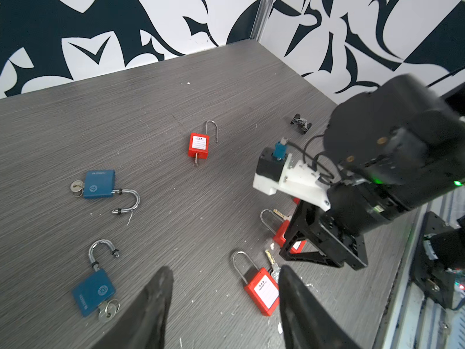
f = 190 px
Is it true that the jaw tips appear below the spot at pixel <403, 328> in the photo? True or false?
False.
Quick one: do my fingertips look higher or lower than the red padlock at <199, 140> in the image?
The fingertips are lower in the image.
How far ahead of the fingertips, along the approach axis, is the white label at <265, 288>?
Around 11.8 centimetres to go.
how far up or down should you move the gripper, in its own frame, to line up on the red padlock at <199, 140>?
It's 4.6 centimetres down.
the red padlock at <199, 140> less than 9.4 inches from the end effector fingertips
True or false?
False.
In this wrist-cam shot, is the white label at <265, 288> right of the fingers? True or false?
True.
